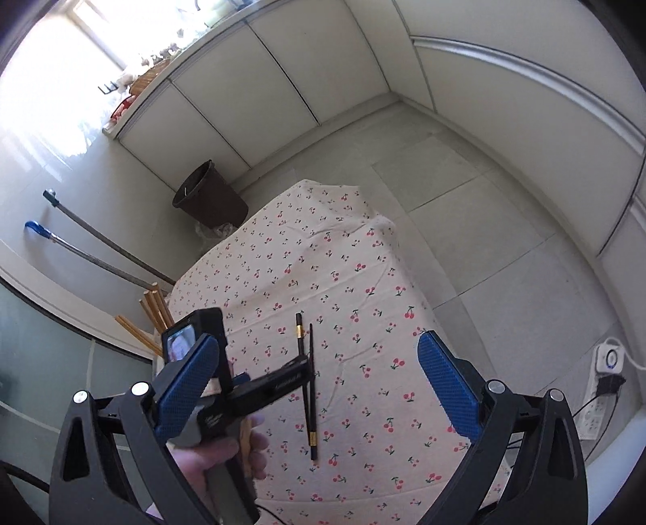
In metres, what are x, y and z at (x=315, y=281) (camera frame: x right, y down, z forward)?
(-0.005, 0.023, 0.393)

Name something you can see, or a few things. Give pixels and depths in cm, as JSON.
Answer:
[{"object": "black chopsticks", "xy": [311, 400], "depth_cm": 29.4}]

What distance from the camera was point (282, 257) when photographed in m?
0.446

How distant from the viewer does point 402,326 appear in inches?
11.43

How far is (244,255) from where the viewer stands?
20.11 inches

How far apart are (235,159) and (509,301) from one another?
121.5cm

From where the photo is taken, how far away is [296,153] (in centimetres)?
115.0

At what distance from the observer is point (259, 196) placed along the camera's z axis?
1.149 metres

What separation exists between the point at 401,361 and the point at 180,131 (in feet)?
3.934

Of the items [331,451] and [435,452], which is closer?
[435,452]

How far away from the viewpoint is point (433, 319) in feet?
0.959

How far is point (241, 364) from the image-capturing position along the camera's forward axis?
386 mm

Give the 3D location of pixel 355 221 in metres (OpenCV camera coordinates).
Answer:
(0.063, -0.077, 0.418)

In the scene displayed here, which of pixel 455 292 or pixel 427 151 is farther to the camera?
pixel 427 151

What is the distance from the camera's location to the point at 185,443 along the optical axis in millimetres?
132

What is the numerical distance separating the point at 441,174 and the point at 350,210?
429 millimetres

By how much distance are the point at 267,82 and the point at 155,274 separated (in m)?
0.882

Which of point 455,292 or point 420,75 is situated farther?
point 420,75
